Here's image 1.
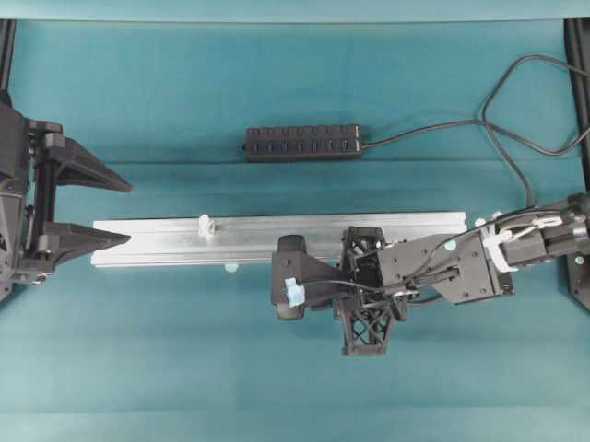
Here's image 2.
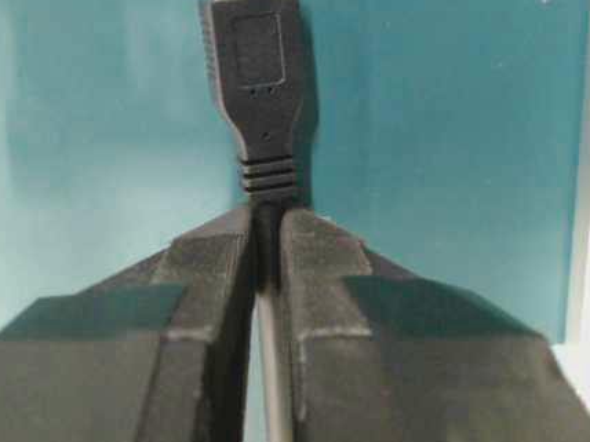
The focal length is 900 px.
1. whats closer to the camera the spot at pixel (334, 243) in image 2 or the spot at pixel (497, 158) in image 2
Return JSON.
{"estimate": "spot at pixel (334, 243) in image 2"}
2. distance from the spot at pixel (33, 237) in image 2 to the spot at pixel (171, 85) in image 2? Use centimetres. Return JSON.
{"estimate_cm": 3.9}
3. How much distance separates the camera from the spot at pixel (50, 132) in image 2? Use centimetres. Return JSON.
{"estimate_cm": 15.5}
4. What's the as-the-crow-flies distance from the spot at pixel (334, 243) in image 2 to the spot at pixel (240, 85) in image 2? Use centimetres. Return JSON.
{"estimate_cm": 4.1}
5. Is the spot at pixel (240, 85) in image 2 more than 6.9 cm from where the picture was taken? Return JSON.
{"estimate": true}
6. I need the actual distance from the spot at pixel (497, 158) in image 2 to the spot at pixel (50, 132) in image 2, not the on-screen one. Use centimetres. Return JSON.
{"estimate_cm": 7.9}
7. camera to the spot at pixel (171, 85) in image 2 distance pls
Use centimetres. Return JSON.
{"estimate_cm": 15.2}
